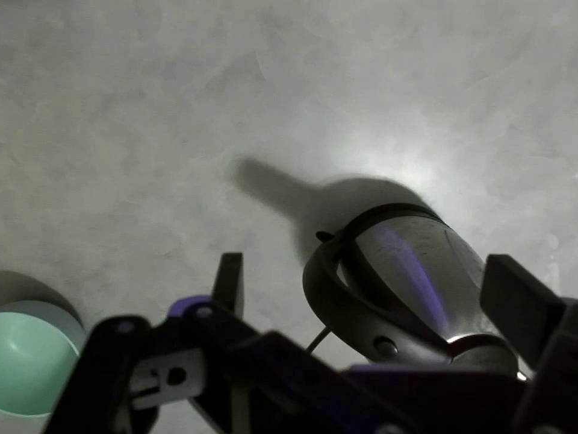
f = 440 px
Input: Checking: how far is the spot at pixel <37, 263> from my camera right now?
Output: 552mm
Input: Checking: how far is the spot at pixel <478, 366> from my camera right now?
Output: 359mm
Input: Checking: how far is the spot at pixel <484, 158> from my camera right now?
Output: 529mm
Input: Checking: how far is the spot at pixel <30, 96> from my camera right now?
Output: 484mm
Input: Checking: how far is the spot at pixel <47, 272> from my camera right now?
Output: 557mm
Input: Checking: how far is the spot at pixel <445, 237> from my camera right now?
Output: 467mm
